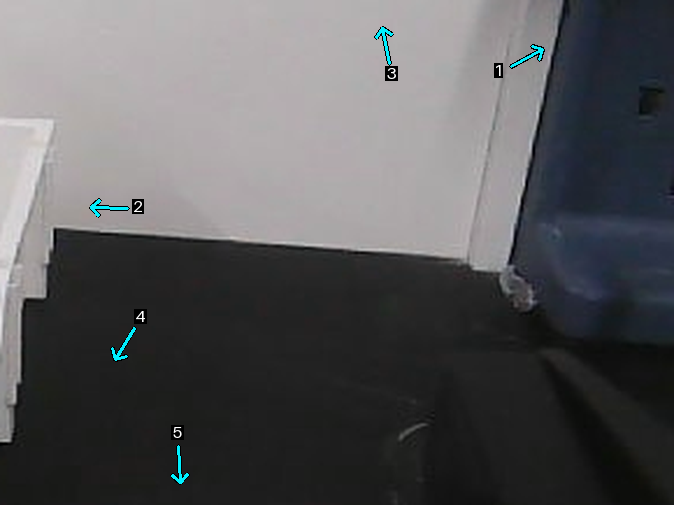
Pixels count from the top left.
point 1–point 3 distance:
4 in.
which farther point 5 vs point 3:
Point 3.
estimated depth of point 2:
32 in.
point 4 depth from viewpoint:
27 in.
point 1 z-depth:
30 in.
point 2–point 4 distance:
6 in.
